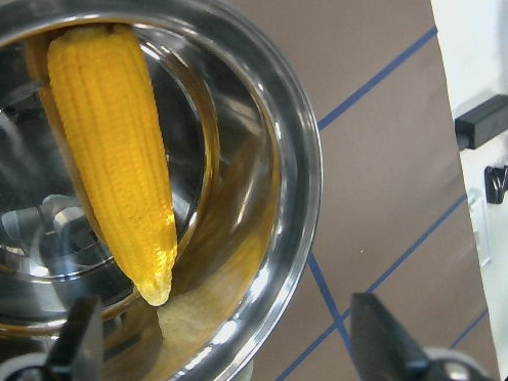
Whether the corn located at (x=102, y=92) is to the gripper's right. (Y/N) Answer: N
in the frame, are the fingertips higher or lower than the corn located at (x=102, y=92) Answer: Lower.
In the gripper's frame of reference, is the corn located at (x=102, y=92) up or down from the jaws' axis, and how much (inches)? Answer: 2.9 in up.
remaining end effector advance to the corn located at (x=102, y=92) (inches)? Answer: Approximately 3.1 in.
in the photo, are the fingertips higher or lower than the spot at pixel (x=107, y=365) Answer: Higher.
